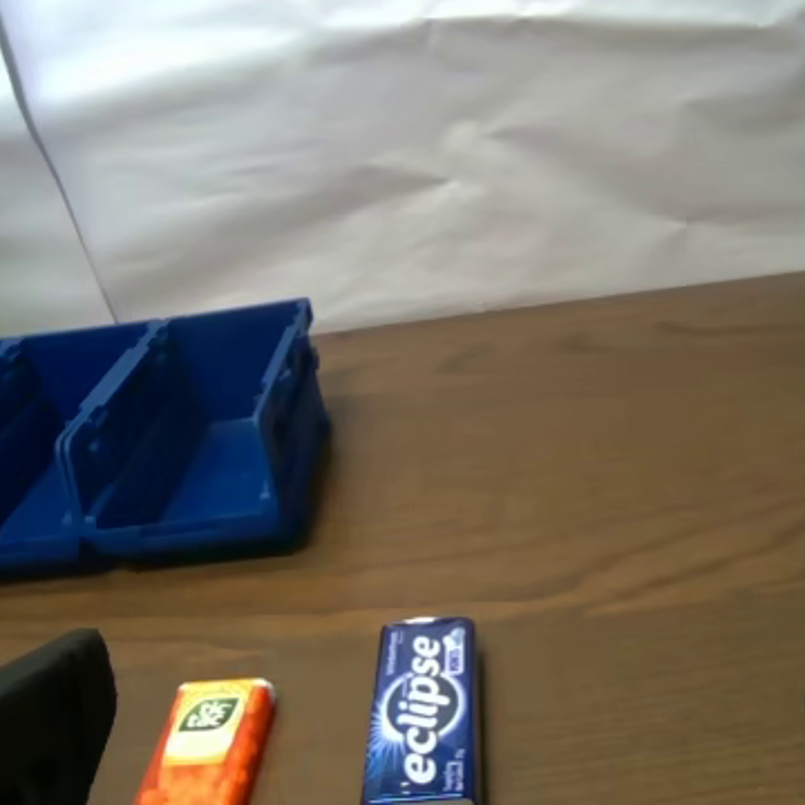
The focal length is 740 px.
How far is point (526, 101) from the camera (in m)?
0.539
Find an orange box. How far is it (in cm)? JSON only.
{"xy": [211, 739], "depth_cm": 27.4}
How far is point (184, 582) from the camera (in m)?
0.375
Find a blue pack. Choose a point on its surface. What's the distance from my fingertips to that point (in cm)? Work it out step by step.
Where the fingertips would meet: pixel (469, 634), depth ≈ 9.9 cm
Blue pack: pixel (423, 714), depth ≈ 26.4 cm
Forward = object depth - fingertip depth = 26.4 - 9.9 = 16.5 cm
Right of the fingertips ≈ -1.6 cm
Down from the fingertips ≈ 8.0 cm
Total distance = sqrt(forward^2 + right^2 + down^2) = sqrt(16.5^2 + (-1.6)^2 + 8.0^2) = 18.4 cm
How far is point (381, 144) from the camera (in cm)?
54.9
